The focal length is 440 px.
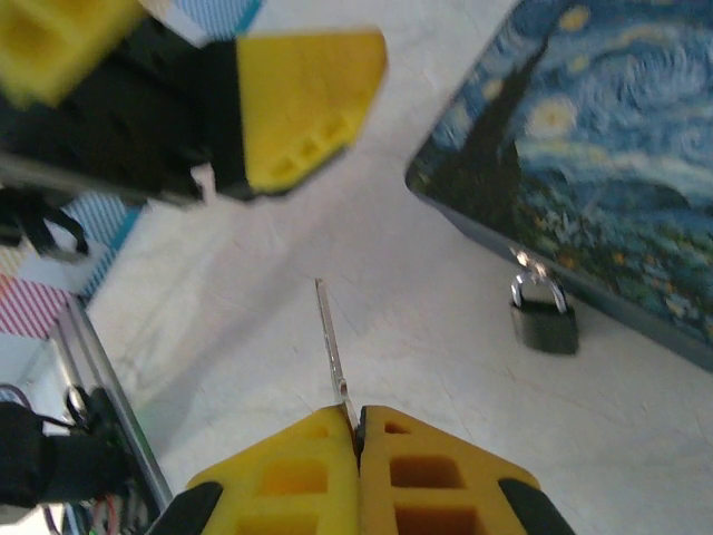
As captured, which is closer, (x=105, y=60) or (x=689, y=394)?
(x=105, y=60)

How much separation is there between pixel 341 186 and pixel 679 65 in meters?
0.251

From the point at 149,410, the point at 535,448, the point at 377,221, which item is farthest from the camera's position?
the point at 149,410

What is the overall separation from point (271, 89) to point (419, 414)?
208 mm

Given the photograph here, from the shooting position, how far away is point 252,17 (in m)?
0.664

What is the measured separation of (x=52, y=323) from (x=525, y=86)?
0.723 meters

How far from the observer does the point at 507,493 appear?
60 millimetres

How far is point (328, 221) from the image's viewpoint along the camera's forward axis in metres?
0.378

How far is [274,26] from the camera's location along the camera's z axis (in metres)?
0.550

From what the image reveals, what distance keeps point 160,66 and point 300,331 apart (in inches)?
9.41

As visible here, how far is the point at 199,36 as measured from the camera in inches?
24.74

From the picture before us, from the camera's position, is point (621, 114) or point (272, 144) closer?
point (272, 144)

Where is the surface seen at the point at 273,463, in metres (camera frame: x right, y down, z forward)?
(-0.013, 0.031, 0.071)

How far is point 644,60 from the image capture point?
7.31 inches

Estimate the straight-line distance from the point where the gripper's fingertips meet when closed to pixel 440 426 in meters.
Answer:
0.189

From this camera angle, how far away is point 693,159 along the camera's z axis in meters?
0.163

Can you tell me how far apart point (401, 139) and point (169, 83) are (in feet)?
0.766

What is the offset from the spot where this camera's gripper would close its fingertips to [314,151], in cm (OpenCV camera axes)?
(-1.4, -7.7, 6.3)

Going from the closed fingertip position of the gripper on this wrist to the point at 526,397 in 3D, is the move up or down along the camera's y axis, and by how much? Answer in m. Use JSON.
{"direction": "down", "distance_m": 0.036}

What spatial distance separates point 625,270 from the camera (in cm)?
16.5

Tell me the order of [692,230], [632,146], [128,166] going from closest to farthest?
[128,166] < [692,230] < [632,146]

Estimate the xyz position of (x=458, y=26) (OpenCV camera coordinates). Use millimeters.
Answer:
(89, -202, 362)

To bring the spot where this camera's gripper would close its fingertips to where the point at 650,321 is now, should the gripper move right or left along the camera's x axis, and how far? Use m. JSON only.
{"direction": "right", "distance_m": 0.109}

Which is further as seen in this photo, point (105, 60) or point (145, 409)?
point (145, 409)

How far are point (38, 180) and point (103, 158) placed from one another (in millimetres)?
17

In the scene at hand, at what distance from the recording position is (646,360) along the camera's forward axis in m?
0.214

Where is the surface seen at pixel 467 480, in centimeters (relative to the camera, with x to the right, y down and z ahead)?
(1.7, 3.1, 6.3)
